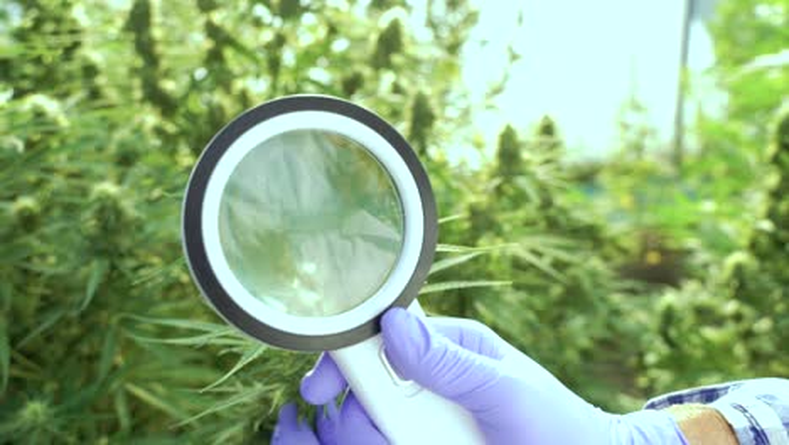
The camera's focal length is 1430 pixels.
**Say the depth of the black lens rim.**
23.4 inches.

**How far should the jaws open to grab the black lens rim?**
4.2 inches.

**Find the true width of the magnifier lens.**
3.2 inches.

**Need depth of the magnifier lens from the camera.**
24.9 inches.

